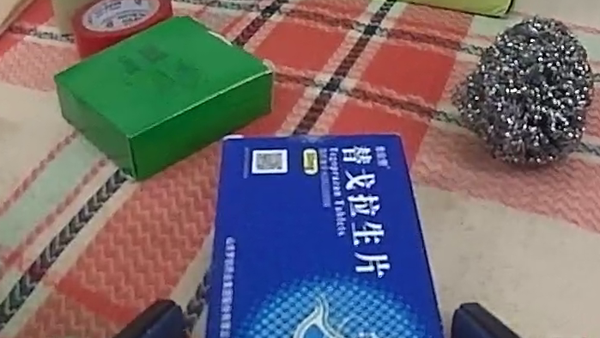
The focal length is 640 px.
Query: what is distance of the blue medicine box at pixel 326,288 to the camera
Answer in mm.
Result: 140mm.
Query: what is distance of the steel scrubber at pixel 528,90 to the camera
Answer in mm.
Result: 202mm.
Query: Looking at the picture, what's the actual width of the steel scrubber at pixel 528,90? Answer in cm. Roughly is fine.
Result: 5cm.
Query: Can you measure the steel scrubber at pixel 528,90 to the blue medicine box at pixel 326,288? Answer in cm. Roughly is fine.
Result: 10cm.
